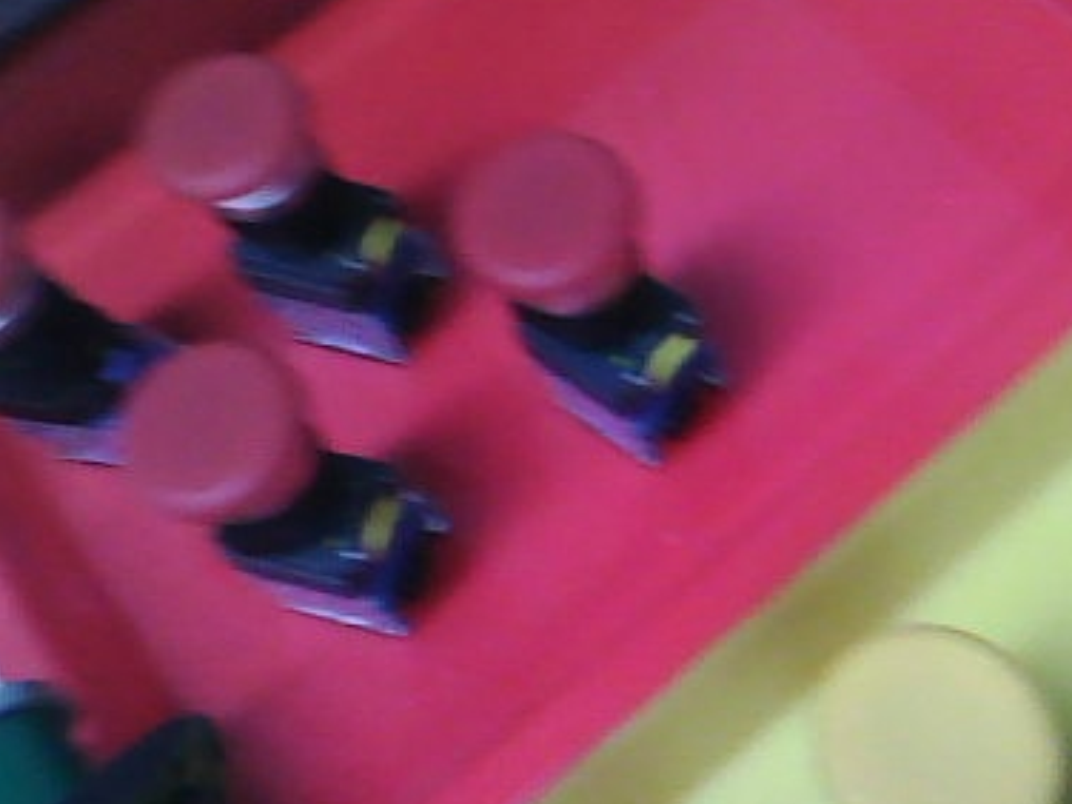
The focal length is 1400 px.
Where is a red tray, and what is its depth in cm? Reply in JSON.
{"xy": [925, 72], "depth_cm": 36.5}
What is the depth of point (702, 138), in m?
0.369
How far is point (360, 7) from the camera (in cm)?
41.0
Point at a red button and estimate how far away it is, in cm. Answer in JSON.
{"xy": [545, 215], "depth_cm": 27.2}
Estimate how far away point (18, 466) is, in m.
0.359
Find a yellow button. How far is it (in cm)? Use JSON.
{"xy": [945, 771], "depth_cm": 21.6}
